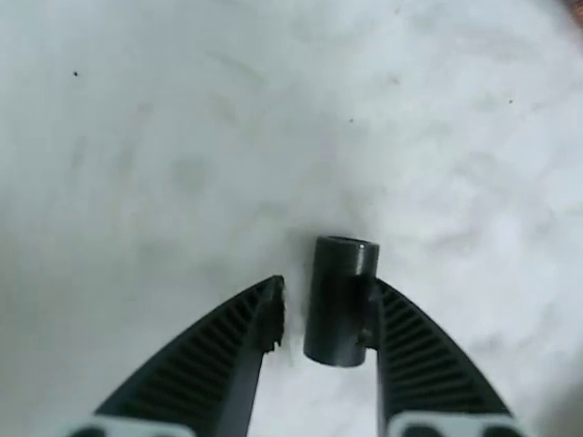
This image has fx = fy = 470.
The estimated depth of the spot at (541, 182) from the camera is 5.3 inches.
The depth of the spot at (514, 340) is 5.4 inches.
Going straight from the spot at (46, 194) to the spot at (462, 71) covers 4.7 inches.
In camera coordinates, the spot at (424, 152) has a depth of 5.2 inches.
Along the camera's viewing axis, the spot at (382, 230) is 5.3 inches out.
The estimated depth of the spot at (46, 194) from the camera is 5.0 inches.
